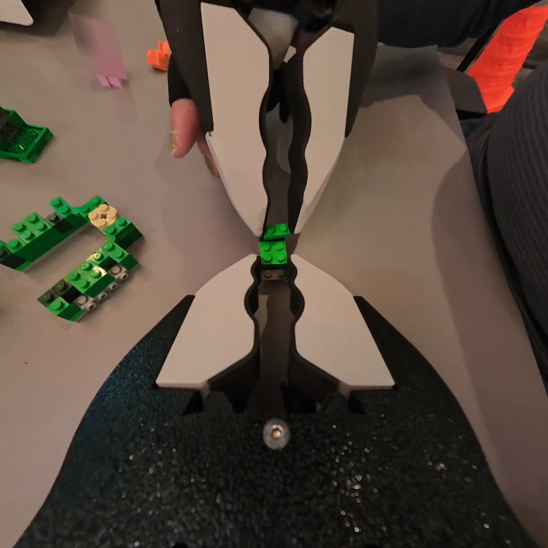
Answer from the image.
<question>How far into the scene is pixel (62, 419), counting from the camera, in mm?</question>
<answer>Somewhere near 119 millimetres.</answer>
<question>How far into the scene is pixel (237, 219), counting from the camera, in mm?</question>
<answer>Somewhere near 173 millimetres.</answer>
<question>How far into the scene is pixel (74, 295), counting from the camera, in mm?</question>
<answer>Somewhere near 133 millimetres.</answer>
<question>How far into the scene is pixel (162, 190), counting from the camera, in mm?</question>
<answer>Somewhere near 176 millimetres.</answer>
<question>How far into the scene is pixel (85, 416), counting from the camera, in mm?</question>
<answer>Somewhere near 56 millimetres.</answer>
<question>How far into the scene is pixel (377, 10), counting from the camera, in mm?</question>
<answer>Somewhere near 104 millimetres.</answer>
